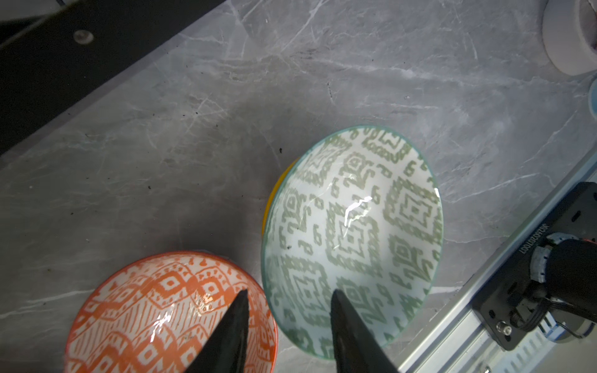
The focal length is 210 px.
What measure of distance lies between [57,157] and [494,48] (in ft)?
1.343

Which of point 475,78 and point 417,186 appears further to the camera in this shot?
point 475,78

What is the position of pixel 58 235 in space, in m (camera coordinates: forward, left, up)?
(0.159, 0.177, -0.038)

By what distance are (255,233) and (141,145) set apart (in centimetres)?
11.3

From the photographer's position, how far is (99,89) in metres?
0.158

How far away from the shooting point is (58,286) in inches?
6.32

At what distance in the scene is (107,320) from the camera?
5.16 inches

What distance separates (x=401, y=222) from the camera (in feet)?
0.492

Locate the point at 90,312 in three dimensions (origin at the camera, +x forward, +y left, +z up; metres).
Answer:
(0.117, 0.113, -0.068)

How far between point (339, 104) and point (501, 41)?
19.2 cm

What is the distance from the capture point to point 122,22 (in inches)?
4.54

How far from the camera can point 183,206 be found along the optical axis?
6.82 inches

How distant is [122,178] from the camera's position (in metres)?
0.164

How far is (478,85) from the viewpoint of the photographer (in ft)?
0.711

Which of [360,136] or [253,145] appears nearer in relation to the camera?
[360,136]

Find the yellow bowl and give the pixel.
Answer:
[270,200]

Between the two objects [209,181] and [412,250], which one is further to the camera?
[209,181]

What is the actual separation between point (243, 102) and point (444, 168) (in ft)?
0.681
